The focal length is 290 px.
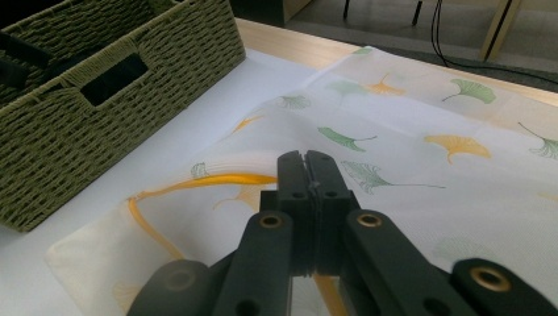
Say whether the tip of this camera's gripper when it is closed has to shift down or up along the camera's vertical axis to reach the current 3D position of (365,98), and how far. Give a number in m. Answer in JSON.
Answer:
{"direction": "up", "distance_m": 0.081}

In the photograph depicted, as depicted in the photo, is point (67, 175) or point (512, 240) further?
point (67, 175)

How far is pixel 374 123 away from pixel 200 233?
22.3cm

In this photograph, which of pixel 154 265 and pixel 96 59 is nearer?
pixel 154 265

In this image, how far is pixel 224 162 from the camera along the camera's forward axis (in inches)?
12.86

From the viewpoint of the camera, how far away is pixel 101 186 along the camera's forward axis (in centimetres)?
35.4

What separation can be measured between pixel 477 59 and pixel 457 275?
5.212 ft

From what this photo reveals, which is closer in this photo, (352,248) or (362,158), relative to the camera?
(352,248)

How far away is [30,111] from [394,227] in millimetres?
362

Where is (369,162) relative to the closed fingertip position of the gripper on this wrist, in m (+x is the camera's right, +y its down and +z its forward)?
(0.084, -0.001, 0.182)

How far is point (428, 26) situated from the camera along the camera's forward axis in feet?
4.98

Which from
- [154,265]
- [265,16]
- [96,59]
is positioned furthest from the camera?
[265,16]

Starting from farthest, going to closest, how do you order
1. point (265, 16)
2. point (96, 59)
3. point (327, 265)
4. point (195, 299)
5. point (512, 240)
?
point (265, 16) → point (96, 59) → point (512, 240) → point (327, 265) → point (195, 299)

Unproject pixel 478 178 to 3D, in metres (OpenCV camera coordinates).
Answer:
(0.183, 0.019, 0.260)

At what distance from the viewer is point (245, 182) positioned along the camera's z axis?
1.014ft

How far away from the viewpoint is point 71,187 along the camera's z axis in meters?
0.34

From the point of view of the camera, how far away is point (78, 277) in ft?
0.93

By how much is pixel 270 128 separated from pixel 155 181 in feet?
0.49

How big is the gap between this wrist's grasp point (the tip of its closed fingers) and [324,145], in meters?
0.21

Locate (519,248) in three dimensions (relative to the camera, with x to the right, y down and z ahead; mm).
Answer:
(185, 70, 218)

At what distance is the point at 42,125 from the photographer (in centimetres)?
30.0

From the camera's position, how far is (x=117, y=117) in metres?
0.35

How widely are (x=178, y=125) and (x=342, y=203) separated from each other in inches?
14.14

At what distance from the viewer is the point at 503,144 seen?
0.28 m

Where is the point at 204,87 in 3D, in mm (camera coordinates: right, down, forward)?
(-111, -105, 428)

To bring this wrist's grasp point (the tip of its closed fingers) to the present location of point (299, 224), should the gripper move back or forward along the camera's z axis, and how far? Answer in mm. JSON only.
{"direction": "back", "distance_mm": 32}

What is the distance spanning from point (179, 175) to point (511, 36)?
169.0cm
